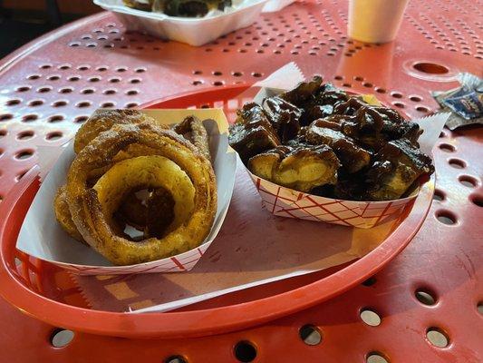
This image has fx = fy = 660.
The range from the camera to the blue plastic wrapper located at x=466, y=103 is 51.8 cm.
The length of the charred meat piece located at x=296, y=166 is about 5.1 cm.
The paper food boat located at x=87, y=258 is roughly 8.8 cm across.
In this image, the depth of the paper food boat located at x=87, y=258 is roughly 38.5 cm.
